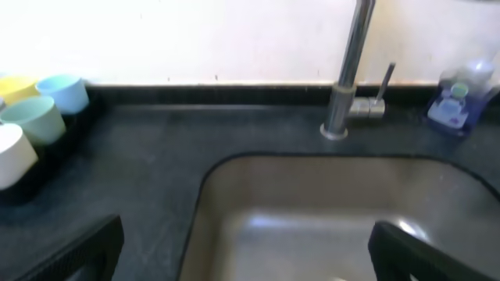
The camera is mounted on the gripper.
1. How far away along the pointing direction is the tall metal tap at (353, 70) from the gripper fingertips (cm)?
31.4
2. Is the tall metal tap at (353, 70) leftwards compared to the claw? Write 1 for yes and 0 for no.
0
